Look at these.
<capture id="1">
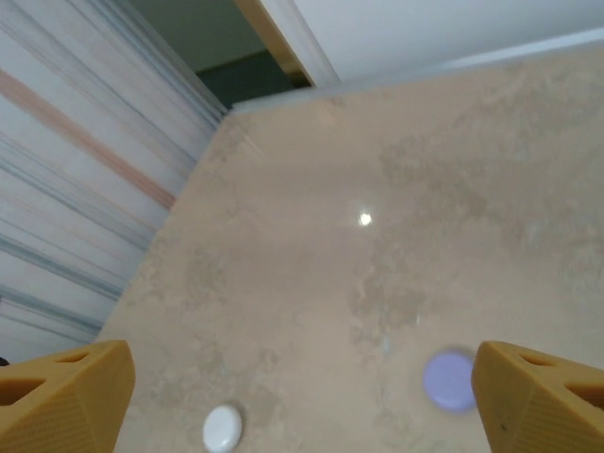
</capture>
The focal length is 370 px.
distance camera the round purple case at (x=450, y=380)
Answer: 12.6 inches.
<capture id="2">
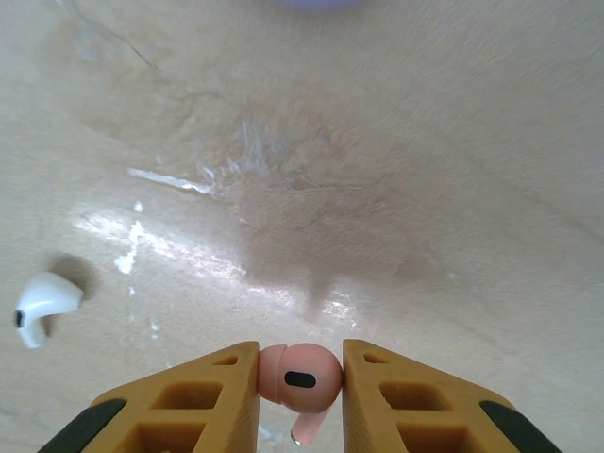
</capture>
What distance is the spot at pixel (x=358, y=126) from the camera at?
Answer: 4.1 inches.
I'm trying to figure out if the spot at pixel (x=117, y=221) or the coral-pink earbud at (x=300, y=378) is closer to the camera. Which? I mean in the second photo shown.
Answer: The coral-pink earbud at (x=300, y=378).
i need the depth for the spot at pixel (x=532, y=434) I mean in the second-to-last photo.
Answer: 2.8 inches.
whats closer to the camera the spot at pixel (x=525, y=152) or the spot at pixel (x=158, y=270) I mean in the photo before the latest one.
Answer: The spot at pixel (x=525, y=152).
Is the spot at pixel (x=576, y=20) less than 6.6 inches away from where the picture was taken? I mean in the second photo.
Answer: Yes.
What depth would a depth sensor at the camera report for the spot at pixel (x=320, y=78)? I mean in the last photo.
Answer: 3.9 inches.
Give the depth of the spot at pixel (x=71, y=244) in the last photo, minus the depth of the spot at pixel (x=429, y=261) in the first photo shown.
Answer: -11.2 inches.
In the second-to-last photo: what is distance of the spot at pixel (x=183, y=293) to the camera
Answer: 24.0 inches.
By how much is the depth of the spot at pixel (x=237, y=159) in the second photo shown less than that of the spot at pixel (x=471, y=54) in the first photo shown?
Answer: 17.4 inches.
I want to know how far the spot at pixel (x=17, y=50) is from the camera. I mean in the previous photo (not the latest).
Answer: 24.4 inches.
